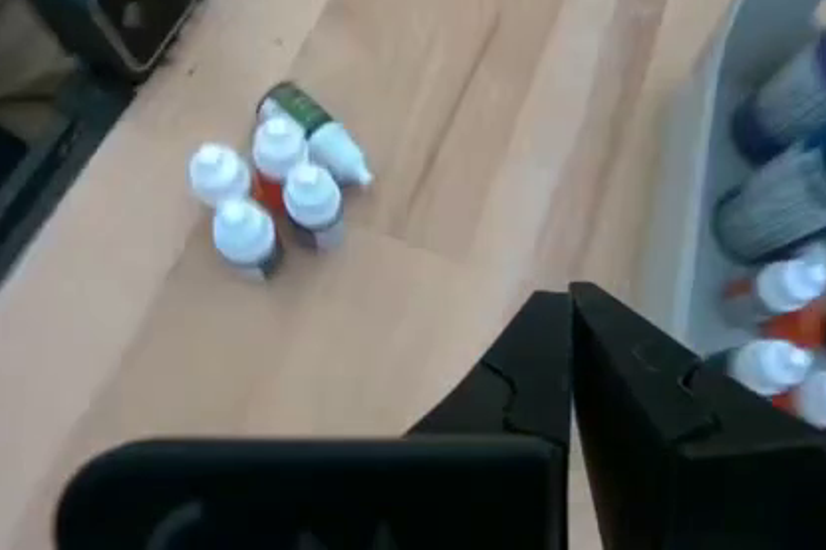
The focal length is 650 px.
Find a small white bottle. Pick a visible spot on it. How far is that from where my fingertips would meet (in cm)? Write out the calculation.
Where the fingertips would meet: at (569, 305), depth ≈ 10.9 cm
Small white bottle: at (310, 191), depth ≈ 20.0 cm
Ahead = object depth − fingertip depth = 20.0 − 10.9 = 9.1 cm
Right of the fingertips ≈ -7.1 cm
Down from the fingertips ≈ -2.0 cm
Straight-line distance = √(ahead² + right² + down²) = √(9.1² + (-7.1)² + (-2.0)²) = 11.7 cm
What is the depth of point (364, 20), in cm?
27.2
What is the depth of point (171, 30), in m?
0.24
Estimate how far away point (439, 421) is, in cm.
6.2
